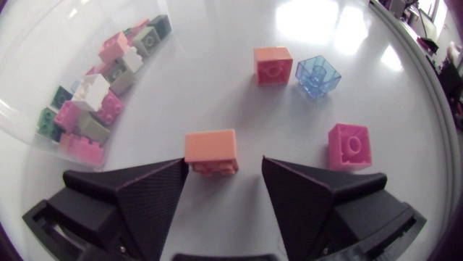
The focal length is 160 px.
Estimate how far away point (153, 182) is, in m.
0.061
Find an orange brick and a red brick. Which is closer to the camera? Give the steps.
Orange brick: pixel (210, 151), depth ≈ 9.2 cm
Red brick: pixel (273, 67), depth ≈ 13.3 cm
Depths: 9.2 < 13.3
Answer: orange brick
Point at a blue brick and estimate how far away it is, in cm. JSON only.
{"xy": [317, 75], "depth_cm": 12.4}
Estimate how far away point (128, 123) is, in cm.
15.4
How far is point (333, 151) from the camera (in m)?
0.100
